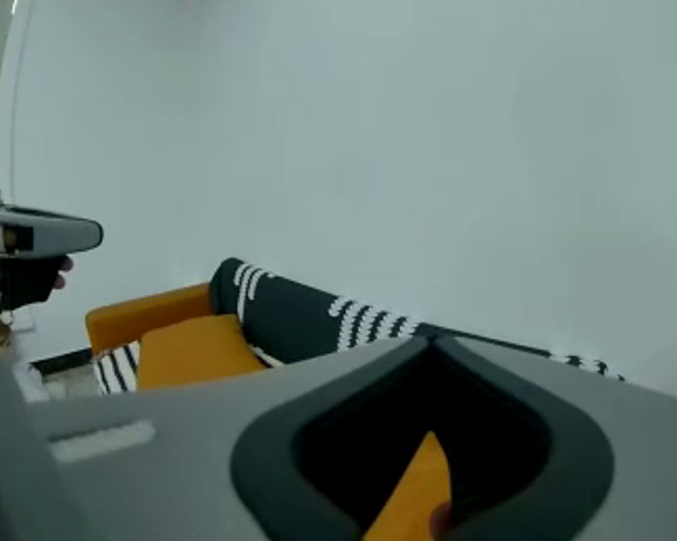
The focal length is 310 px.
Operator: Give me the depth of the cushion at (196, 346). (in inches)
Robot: About 44.7 inches.
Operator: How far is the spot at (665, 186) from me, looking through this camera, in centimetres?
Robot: About 37.1 centimetres.
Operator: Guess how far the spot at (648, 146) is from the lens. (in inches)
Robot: About 14.6 inches.
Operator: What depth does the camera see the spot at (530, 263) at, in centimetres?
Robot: About 61.6 centimetres.
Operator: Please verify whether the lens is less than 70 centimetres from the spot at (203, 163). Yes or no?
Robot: No.
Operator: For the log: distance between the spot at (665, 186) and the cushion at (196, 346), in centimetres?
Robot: About 139.0 centimetres.
